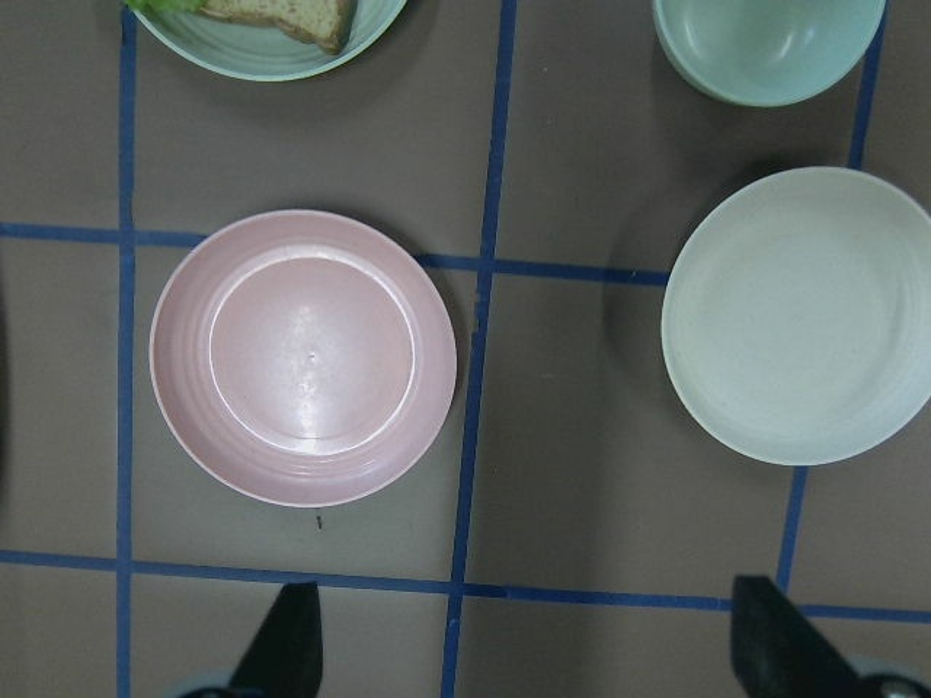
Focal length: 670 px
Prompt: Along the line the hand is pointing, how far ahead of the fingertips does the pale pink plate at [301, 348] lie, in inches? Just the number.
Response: 12.4

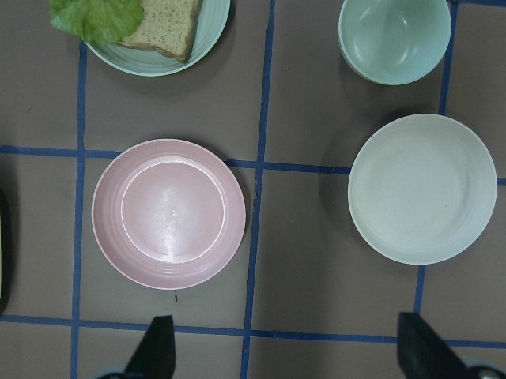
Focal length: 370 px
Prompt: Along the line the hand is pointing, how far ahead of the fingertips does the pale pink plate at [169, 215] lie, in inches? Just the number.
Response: 13.7

